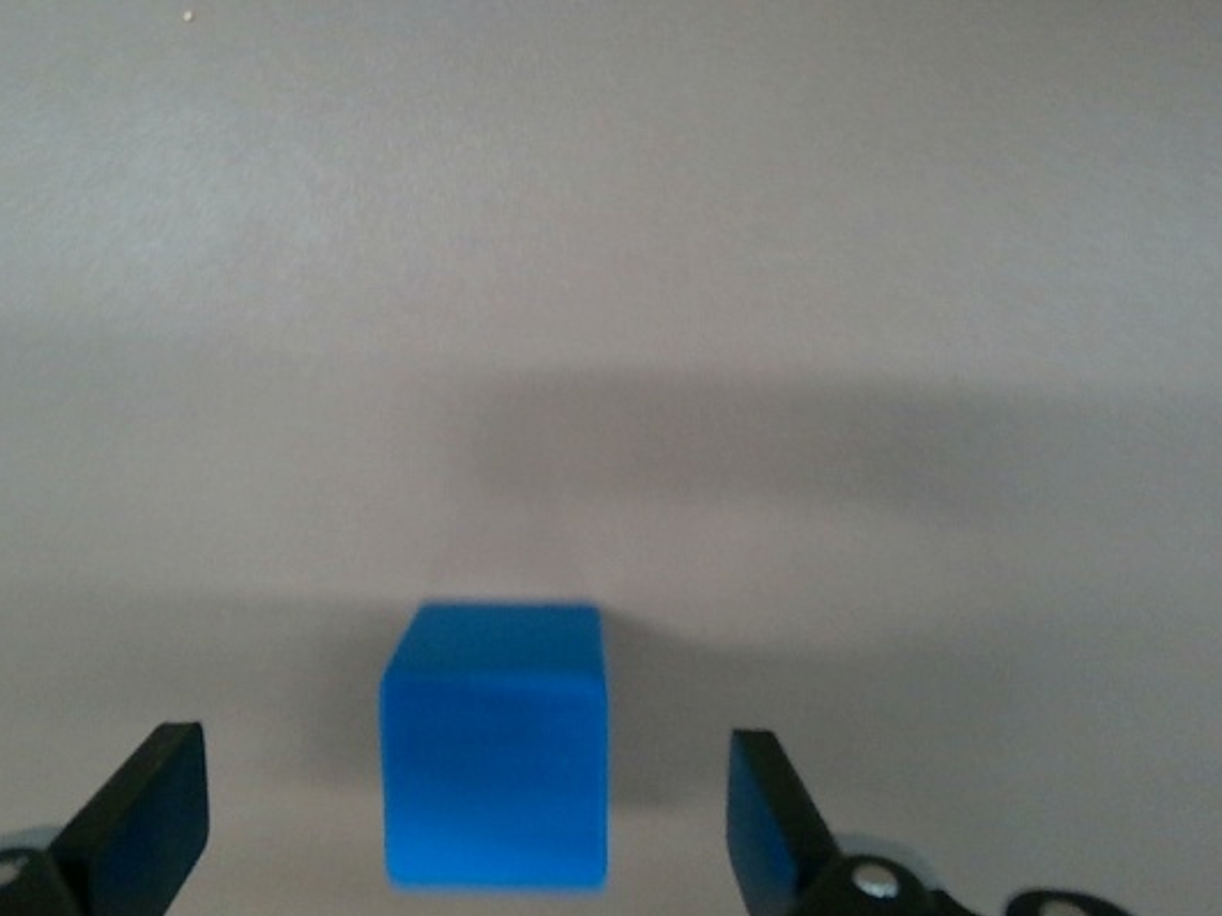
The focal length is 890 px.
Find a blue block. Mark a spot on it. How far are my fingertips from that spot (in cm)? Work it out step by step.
Where the fingertips would meet: pixel (476, 751), depth ≈ 16.4 cm
Blue block: pixel (495, 779), depth ≈ 19.1 cm
Forward = object depth − fingertip depth = 19.1 − 16.4 = 2.7 cm
Right of the fingertips ≈ 0.2 cm
Down from the fingertips ≈ 1.6 cm
Total distance = √(forward² + right² + down²) = √(2.7² + 0.2² + 1.6²) = 3.1 cm
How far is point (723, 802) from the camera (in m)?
0.242
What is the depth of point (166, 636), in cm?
24.2
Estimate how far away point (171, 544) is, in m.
0.238
